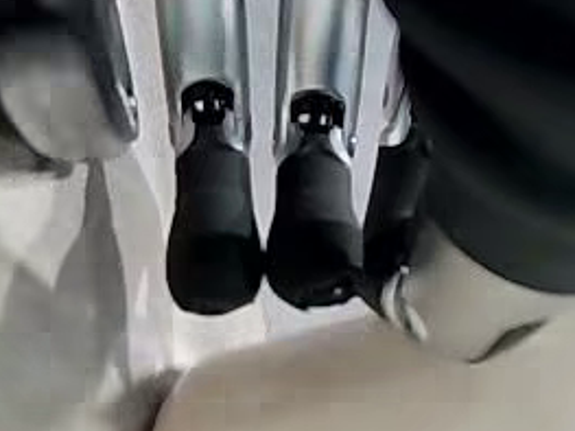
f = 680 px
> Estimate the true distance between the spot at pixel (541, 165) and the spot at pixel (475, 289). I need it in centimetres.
3 cm
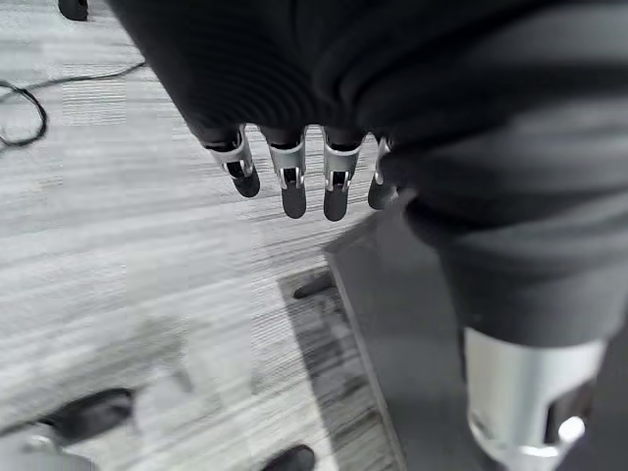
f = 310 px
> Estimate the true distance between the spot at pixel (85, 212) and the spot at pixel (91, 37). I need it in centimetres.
40 cm
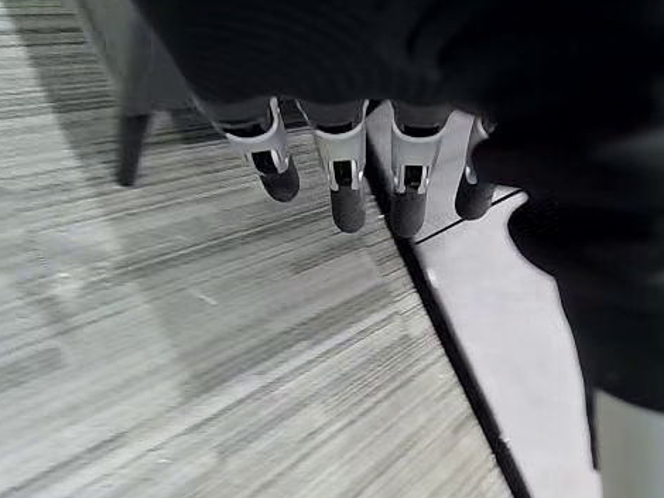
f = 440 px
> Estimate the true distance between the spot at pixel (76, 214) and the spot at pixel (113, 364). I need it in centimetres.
19 cm
